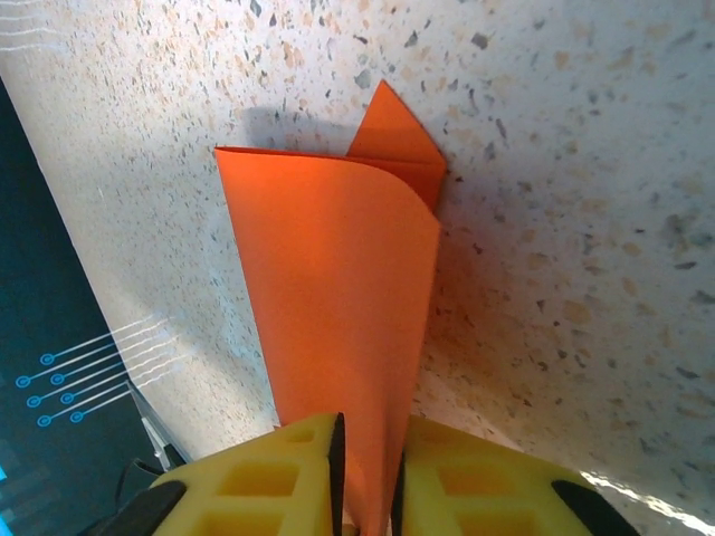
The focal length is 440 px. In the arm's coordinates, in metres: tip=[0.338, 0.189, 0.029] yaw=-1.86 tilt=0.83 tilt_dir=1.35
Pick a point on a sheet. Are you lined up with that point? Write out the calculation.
Sheet: pixel (335, 268)
Spot straight below the gripper: (433, 384)
Offset right in the image: about -0.030 m
Offset up in the image: about 0.022 m
Image right, in the arm's axes = (cos(yaw), sin(yaw)) = (cos(-1.86), sin(-1.86)) = (-0.285, -0.958)
Image up, in the arm's axes = (-sin(yaw), cos(yaw)) = (0.958, -0.285)
Move = offset right * image right + offset up * image up = -0.030 * (-0.285, -0.958) + 0.022 * (0.958, -0.285) = (0.030, 0.022) m
Target = tip + move = (0.338, 0.189) + (0.030, 0.022) = (0.368, 0.211) m
Distance to move = sqrt(0.030^2 + 0.022^2) = 0.037 m
Lined up (within 0.02 m)? 0.037 >= 0.02, so no
